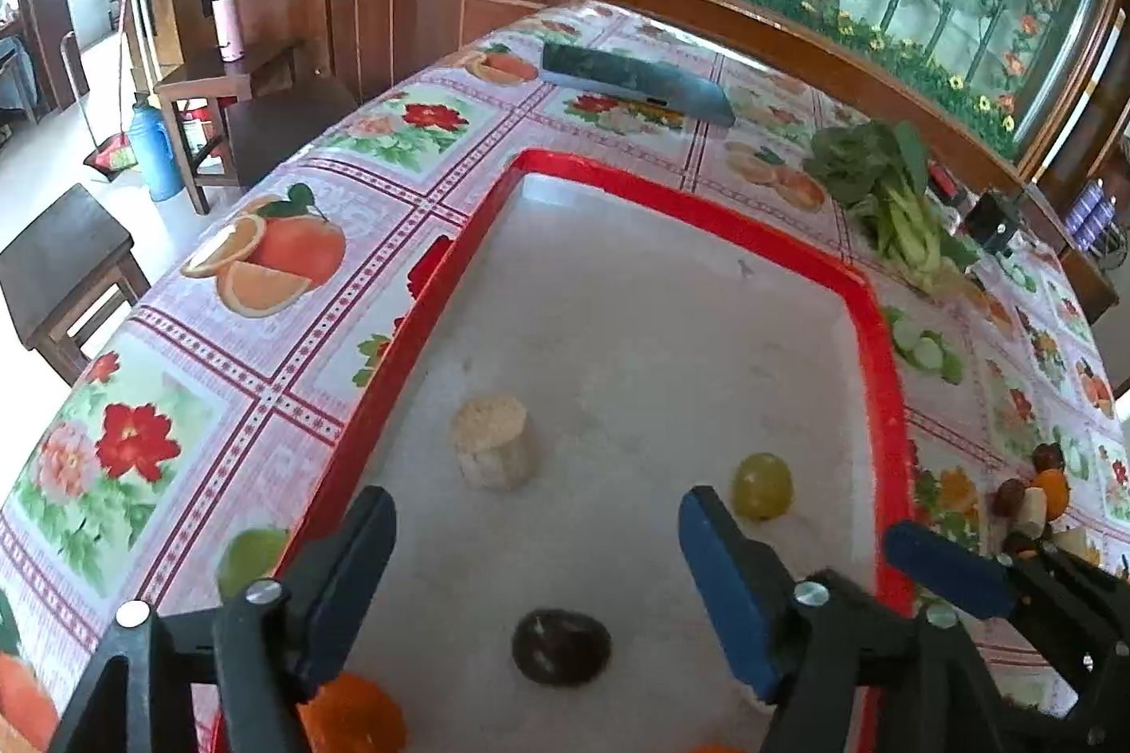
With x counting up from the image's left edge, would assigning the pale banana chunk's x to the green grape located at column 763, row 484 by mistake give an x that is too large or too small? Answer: Too small.
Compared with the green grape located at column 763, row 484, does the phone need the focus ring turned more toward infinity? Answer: Yes.
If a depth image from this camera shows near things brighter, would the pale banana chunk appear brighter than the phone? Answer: Yes.
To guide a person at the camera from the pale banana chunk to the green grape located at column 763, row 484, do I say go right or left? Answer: Right.
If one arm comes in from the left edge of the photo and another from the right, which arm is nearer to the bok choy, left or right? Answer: Right.
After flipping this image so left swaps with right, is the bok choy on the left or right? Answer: Left.
